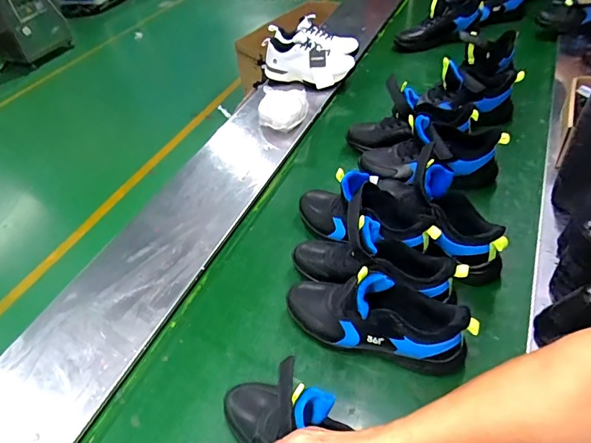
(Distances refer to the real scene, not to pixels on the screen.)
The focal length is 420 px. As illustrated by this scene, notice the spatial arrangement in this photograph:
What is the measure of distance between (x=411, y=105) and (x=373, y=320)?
24.35 inches

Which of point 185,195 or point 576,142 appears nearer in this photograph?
point 576,142

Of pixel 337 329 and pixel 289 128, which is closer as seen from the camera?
pixel 337 329

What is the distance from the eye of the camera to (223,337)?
764 millimetres

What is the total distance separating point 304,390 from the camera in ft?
1.660

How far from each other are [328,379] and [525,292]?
14.99 inches

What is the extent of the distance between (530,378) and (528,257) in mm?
540

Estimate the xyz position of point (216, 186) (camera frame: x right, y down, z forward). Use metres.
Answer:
(-0.202, -0.088, 1.043)

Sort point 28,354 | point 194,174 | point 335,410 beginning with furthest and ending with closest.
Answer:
point 194,174 > point 28,354 > point 335,410

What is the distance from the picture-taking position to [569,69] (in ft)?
4.516

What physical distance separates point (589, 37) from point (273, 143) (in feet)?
3.131

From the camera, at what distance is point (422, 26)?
1.457 m

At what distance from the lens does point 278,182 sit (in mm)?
1073

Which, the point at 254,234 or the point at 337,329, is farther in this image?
the point at 254,234

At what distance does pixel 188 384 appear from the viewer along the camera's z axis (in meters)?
0.695

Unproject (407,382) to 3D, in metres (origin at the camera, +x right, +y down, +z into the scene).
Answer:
(0.175, 0.255, 0.679)

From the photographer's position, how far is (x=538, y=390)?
345 mm

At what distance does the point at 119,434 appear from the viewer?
63.9 cm

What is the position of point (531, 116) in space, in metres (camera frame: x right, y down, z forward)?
(0.606, -0.273, 1.135)

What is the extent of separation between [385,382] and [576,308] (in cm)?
28.8

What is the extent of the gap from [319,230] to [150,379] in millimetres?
439

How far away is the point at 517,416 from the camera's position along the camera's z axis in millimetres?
350

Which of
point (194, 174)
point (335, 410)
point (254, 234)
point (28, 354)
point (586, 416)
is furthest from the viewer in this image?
point (194, 174)
